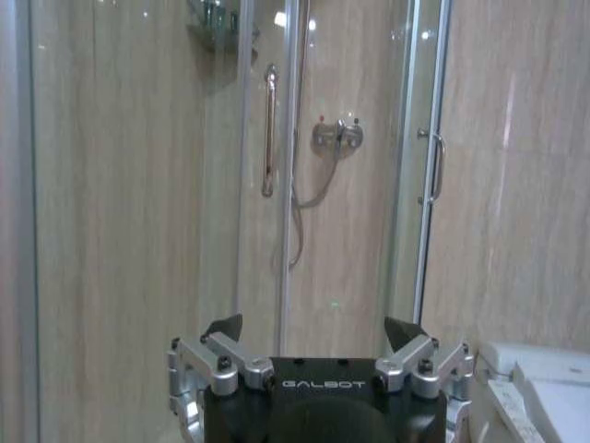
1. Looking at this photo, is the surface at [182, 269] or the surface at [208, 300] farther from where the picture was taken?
the surface at [208, 300]
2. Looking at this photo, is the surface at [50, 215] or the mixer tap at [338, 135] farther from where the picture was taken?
the mixer tap at [338, 135]
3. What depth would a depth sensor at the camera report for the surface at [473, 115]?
around 1.21 m
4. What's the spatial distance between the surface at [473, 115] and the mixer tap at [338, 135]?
around 0.55 m
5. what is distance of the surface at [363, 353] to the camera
around 1.27 m
